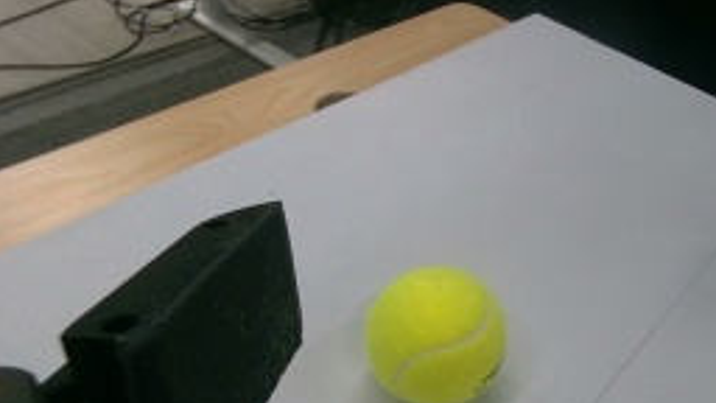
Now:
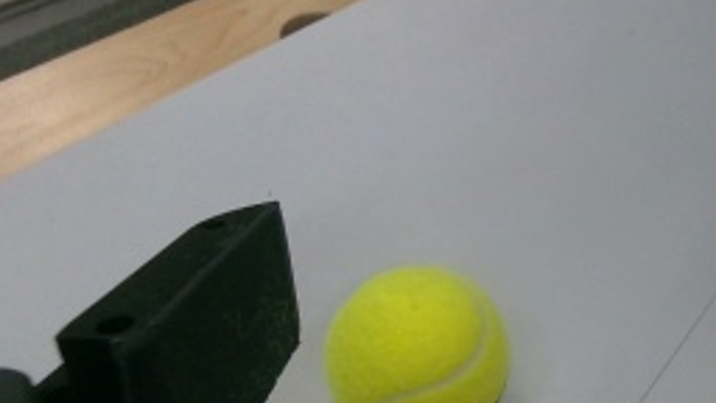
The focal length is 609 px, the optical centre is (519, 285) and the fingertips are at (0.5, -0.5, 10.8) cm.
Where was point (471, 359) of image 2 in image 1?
[479, 328]
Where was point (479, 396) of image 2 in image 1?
[484, 358]
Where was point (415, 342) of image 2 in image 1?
[438, 312]
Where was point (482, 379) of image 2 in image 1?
[487, 344]
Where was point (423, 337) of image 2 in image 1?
[444, 309]
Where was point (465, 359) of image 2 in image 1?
[475, 328]
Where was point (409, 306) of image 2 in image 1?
[434, 288]
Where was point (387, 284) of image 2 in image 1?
[417, 274]
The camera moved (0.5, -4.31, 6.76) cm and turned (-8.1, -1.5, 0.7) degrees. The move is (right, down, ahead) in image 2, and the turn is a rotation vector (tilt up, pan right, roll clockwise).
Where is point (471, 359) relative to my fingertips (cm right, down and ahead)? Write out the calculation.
Same point in image 1: (479, 328)
Lens distortion: small
With the camera's turn undone = (479, 328) rotated by (8.1, 1.5, -0.7) degrees = (495, 242)
Shift in y = 242 − 359 = -117 px
Pixels from centre = 242 − 285 = -43 px
Depth = (focal length × move down − pixels from centre × move ahead) / shift = (609 × (-4.31) − (-43) × 6.76) / (-117) = (-2624.79 − (-290.68)) / (-117) = -2334.11 / (-117) = 19.9 cm
Right of the camera = (x − centre x) × depth / focal length = (471 − 519) × 19.9 / 609 = -1.6 cm
Down from the camera = (y − centre y) × depth / focal length = (359 − 285) × 19.9 / 609 = 2.4 cm
From the fingertips = (right, down, depth) − fingertips = (-1.6, 2.4, 19.9) − (0.5, -0.5, 10.8) = (-2.1, 2.9, 9.1) cm
Between the fingers? no
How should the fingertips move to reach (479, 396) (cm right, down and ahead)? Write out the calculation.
Same point in image 1: (484, 358)
Lens distortion: small
With the camera's turn undone = (484, 358) rotated by (8.1, 1.5, -0.7) degrees = (501, 272)
Shift in y = 272 − 396 = -124 px
Pixels from centre = 272 − 285 = -13 px
Depth = (focal length × move down − pixels from centre × move ahead) / shift = (609 × (-4.31) − (-13) × 6.76) / (-124) = (-2624.79 − (-87.88)) / (-124) = -2536.91 / (-124) = 20.5 cm
Right of the camera = (x − centre x) × depth / focal length = (479 − 519) × 20.5 / 609 = -1.3 cm
Down from the camera = (y − centre y) × depth / focal length = (396 − 285) × 20.5 / 609 = 3.7 cm
From the fingertips = (right, down, depth) − fingertips = (-1.3, 3.7, 20.5) − (0.5, -0.5, 10.8) = (-1.8, 4.2, 9.7) cm
Between the fingers? no
